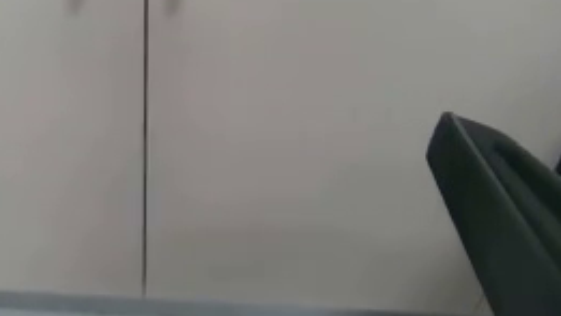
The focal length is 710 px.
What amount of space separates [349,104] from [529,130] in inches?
6.91

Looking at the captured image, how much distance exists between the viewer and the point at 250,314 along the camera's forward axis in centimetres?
95.9

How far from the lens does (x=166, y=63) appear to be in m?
0.628

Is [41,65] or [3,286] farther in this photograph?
[3,286]

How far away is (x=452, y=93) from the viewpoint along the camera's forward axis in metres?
0.687

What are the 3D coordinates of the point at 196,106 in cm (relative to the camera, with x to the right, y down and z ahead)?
(-8.2, -4.9, 66.5)

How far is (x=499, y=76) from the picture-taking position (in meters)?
0.679

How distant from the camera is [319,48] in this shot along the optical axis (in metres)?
0.637

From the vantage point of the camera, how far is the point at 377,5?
0.613 meters

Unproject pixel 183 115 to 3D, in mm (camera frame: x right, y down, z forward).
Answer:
(-95, -42, 671)

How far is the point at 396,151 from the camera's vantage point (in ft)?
2.399

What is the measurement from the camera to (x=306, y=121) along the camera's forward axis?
0.691 meters

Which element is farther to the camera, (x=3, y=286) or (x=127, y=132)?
(x=3, y=286)

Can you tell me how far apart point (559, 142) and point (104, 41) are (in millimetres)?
446

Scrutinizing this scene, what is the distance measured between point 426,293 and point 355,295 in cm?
8.3

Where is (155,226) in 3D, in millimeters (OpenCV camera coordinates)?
(-141, 77, 774)

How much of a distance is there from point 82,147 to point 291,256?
0.925 feet

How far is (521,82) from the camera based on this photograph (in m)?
0.686

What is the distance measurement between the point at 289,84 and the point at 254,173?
0.377 ft

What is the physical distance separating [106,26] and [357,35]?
217 mm

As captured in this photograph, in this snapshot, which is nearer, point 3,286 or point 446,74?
point 446,74
